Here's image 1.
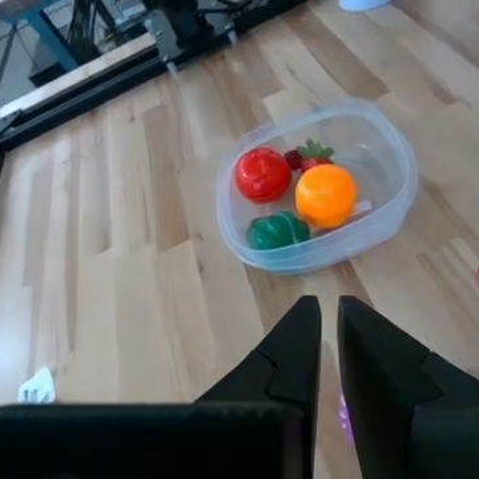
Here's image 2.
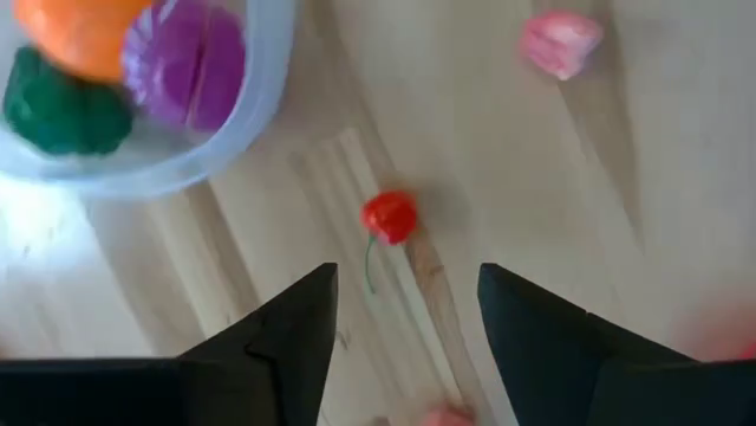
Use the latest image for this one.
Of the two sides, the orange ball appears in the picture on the left.
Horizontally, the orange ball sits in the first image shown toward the right.
